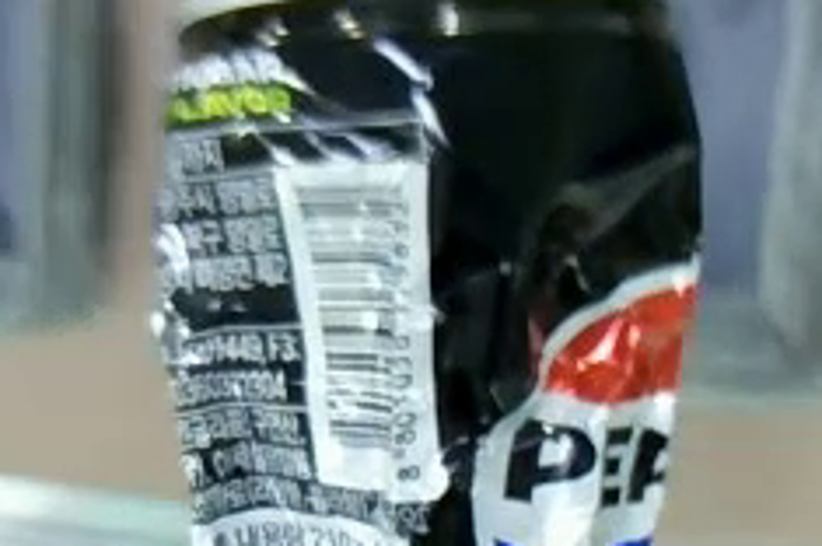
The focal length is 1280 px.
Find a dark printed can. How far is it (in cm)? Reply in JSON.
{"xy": [435, 204], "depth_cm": 10.8}
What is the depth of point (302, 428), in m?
0.117
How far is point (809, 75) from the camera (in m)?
0.520
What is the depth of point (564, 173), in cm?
11.1
